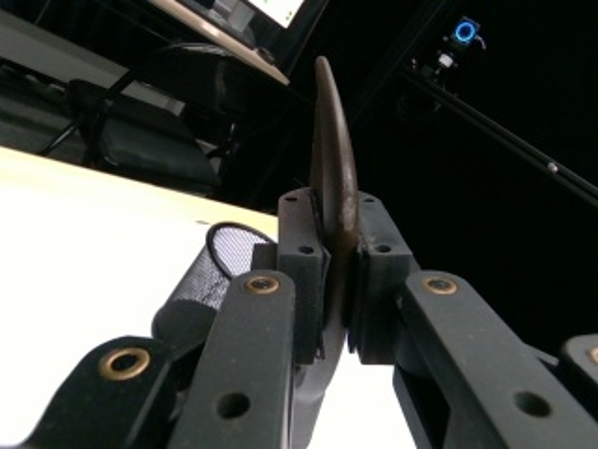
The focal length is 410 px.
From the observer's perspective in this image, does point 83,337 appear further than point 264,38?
No

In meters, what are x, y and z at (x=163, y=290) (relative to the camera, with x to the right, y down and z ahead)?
(-0.124, 0.061, 0.371)

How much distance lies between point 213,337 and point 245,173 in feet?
5.295

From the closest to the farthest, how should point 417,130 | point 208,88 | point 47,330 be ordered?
point 47,330 < point 208,88 < point 417,130

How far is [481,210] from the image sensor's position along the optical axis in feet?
4.007

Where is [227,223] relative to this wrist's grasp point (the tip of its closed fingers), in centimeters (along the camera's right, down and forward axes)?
(-6.7, -0.3, 21.1)

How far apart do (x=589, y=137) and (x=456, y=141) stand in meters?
0.355

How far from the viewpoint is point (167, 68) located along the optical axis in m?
0.900

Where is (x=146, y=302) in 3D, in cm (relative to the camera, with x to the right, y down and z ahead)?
(-13.1, 6.7, 34.8)

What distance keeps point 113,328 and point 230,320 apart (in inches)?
11.04

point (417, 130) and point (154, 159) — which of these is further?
point (417, 130)

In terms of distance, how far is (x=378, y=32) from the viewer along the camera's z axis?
1405mm

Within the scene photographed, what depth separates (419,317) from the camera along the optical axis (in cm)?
6.8

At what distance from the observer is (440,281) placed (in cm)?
7.7

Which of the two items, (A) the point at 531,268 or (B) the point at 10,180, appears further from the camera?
(A) the point at 531,268

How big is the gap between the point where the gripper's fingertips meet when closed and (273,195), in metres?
1.569

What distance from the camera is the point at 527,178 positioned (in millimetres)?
1141

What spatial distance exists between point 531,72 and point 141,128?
115.2 centimetres

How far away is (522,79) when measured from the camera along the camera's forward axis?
47.36 inches

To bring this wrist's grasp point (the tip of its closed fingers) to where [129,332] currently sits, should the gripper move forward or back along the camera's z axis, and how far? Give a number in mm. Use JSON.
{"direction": "forward", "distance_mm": 201}

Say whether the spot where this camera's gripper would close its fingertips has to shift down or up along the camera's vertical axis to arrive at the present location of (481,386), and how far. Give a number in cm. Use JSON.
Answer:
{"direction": "down", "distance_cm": 1.9}

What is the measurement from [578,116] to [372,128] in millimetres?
645

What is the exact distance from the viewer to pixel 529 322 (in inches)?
42.63

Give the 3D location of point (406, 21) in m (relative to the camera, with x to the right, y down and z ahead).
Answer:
(0.363, -0.685, 1.365)

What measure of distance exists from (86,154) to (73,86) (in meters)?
0.273

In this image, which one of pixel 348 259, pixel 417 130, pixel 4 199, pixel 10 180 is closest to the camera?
pixel 348 259

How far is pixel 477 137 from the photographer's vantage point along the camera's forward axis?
1256 millimetres
